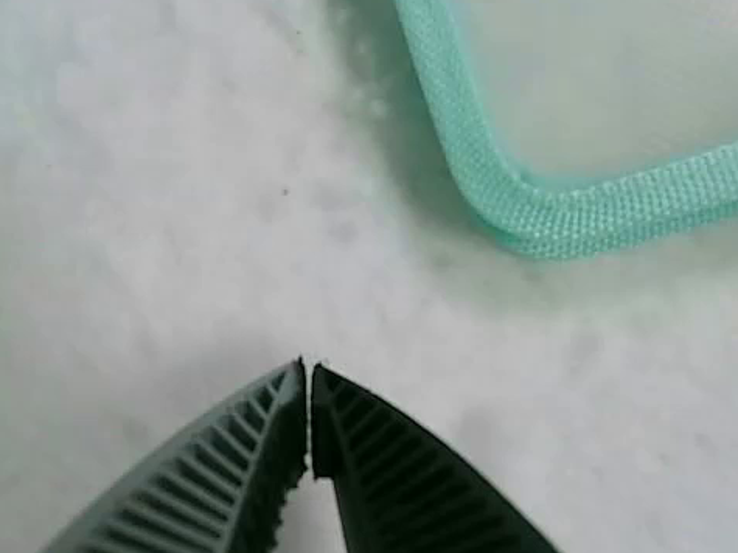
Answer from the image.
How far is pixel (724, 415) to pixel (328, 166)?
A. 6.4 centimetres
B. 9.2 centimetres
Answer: B
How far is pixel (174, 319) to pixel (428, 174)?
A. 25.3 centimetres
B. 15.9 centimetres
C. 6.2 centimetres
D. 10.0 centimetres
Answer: C
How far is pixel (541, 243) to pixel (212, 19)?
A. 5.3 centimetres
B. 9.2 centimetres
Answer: B
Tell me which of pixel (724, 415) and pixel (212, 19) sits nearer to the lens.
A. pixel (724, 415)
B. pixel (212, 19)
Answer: A
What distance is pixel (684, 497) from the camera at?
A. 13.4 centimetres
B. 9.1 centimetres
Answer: A
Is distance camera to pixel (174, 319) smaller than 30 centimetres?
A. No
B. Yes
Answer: B
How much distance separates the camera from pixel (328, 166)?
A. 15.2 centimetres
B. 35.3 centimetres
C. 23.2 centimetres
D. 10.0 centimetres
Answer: A
